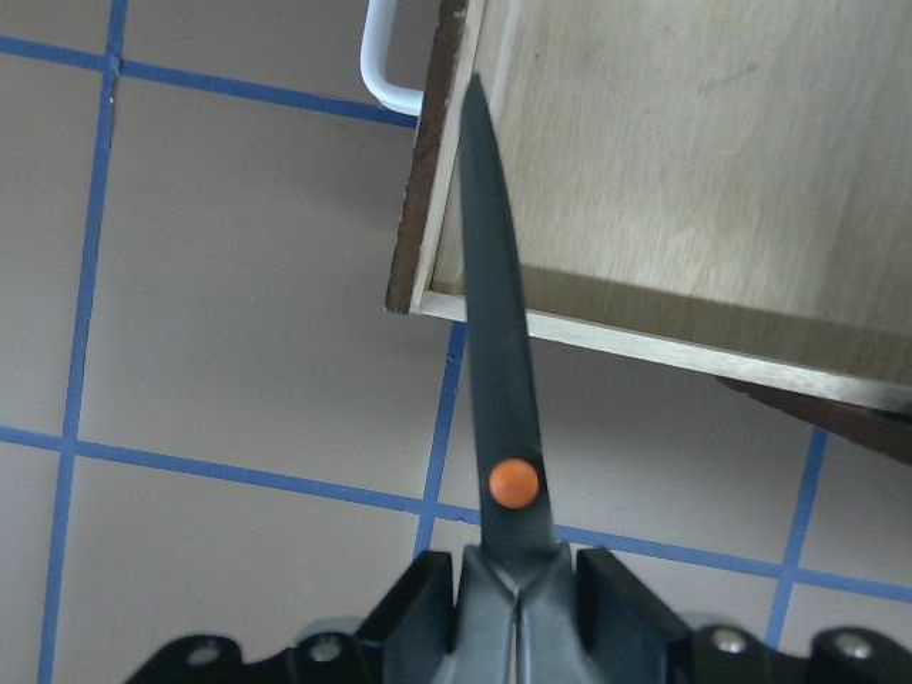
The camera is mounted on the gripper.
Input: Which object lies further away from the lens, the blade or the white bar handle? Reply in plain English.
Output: The white bar handle, by depth.
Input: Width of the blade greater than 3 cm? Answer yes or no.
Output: no
